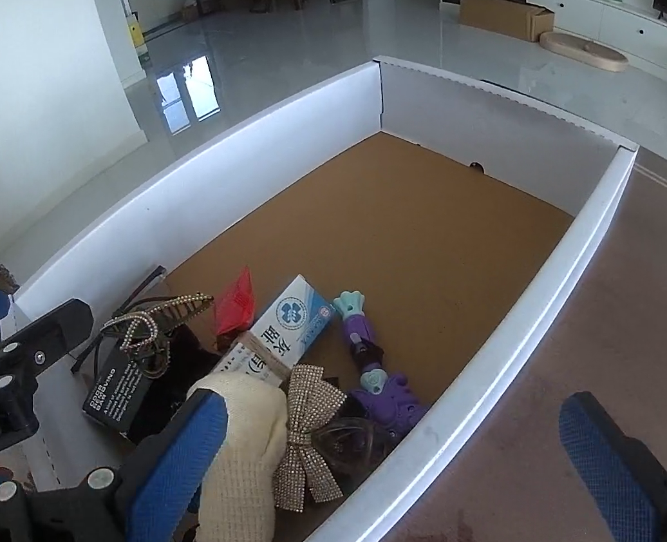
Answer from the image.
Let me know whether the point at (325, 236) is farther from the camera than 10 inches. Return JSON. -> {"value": true}
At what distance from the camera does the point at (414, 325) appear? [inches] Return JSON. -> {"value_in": 11.7}
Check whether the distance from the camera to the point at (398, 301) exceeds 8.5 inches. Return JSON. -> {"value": true}
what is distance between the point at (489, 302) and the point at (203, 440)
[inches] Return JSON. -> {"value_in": 10.2}
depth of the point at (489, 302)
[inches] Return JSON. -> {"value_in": 11.8}
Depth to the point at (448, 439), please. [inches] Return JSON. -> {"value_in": 6.1}
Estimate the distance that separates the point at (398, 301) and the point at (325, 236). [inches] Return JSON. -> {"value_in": 4.2}
